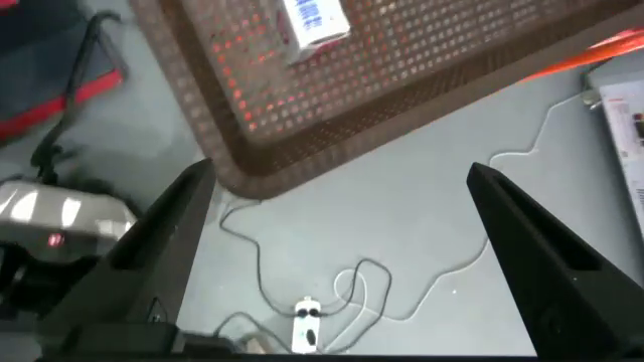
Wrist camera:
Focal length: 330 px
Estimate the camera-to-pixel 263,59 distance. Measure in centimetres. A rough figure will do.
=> I'd say 33 centimetres.
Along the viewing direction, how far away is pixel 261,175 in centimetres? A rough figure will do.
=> Close to 27 centimetres.
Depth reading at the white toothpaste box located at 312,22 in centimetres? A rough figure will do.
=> Around 28 centimetres.
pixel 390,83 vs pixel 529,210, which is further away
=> The more distant is pixel 390,83.
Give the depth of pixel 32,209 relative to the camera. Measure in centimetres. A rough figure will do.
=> Roughly 63 centimetres from the viewpoint.
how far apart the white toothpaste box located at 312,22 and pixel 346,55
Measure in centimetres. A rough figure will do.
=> ~9 centimetres
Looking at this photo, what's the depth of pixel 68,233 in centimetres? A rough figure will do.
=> Looks like 66 centimetres.
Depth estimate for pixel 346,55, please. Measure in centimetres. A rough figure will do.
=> Close to 36 centimetres.
